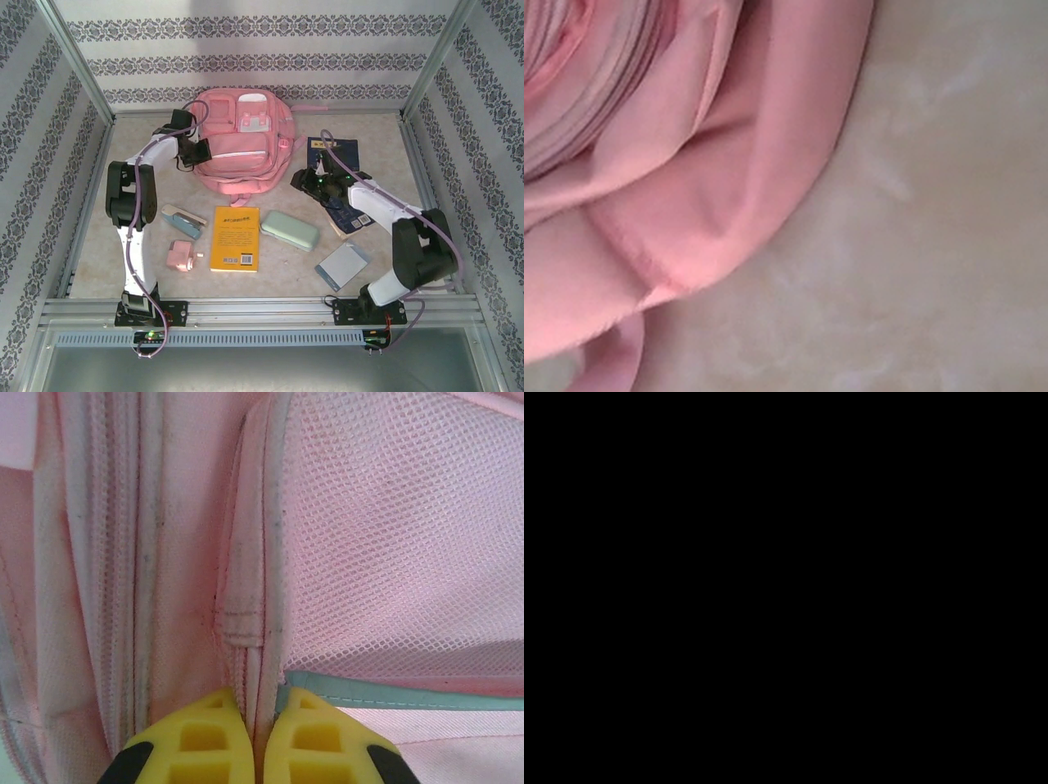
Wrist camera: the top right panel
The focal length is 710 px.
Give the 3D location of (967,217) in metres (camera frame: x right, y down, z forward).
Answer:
(0.047, 0.005, 0.179)

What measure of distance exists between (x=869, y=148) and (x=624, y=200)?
0.245 ft

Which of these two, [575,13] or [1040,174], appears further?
[575,13]

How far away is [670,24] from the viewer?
19.3cm

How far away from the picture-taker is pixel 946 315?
185 millimetres

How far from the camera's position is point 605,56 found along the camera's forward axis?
196 mm

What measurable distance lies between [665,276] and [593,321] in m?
0.030

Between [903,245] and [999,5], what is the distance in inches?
2.66

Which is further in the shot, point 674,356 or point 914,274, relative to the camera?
point 674,356

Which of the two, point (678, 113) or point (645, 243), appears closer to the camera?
point (678, 113)

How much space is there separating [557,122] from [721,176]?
4.9 centimetres

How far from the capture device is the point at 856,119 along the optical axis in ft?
0.664

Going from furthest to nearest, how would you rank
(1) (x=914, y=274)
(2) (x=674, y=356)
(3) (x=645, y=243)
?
(2) (x=674, y=356) → (3) (x=645, y=243) → (1) (x=914, y=274)

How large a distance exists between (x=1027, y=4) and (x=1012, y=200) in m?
0.047

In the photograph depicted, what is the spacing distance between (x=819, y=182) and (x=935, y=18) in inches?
2.32

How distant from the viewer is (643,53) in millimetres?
194

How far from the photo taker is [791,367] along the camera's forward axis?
0.224 metres

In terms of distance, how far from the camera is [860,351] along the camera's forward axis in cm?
20.5

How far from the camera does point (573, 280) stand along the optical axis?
225 mm

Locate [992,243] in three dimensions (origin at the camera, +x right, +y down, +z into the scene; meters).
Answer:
(0.053, 0.012, 0.175)

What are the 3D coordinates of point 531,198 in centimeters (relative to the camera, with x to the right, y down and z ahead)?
(-7.6, 0.1, 22.2)

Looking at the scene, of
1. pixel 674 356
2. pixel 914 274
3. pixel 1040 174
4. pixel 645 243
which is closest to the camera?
pixel 1040 174

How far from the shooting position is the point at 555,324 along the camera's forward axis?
0.236 m
